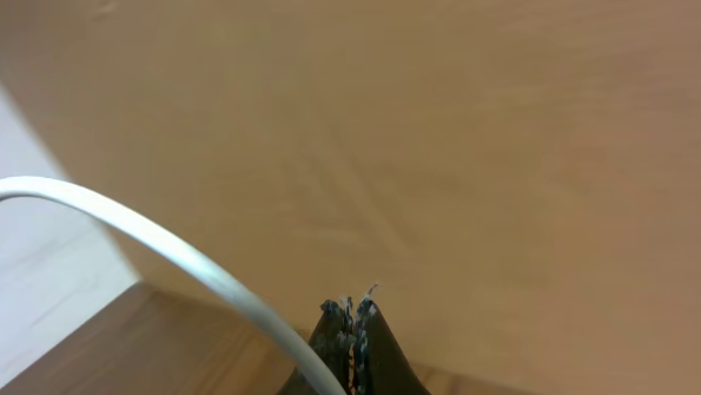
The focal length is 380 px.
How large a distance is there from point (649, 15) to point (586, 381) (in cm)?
25.4

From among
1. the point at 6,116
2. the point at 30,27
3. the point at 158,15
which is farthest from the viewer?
the point at 6,116

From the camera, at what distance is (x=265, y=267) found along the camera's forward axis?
41.2cm

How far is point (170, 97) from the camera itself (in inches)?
13.14

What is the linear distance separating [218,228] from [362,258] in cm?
17.6

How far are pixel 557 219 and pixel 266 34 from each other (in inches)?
8.62

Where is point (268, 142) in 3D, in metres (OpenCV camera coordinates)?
(-0.067, -0.045, 0.308)

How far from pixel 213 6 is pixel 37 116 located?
37.1 cm

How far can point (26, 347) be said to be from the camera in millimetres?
505

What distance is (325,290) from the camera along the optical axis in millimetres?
382

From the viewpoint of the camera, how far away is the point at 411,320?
13.49 inches

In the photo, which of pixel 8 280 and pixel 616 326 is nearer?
pixel 616 326

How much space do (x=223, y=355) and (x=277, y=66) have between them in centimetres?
34.2

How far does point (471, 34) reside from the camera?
7.81 inches

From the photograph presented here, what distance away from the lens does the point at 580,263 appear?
0.782 ft

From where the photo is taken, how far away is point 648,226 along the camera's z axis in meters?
0.209

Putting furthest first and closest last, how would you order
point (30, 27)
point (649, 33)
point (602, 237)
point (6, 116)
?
point (6, 116), point (30, 27), point (602, 237), point (649, 33)

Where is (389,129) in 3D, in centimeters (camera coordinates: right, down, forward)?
(2.5, -4.5, 25.1)

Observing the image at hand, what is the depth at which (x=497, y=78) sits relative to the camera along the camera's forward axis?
20.4 centimetres

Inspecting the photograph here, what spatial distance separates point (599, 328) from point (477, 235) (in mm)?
101

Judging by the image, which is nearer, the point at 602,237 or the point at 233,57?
the point at 602,237

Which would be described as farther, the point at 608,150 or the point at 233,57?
the point at 233,57

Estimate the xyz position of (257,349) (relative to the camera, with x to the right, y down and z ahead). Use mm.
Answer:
(-108, 176, 438)
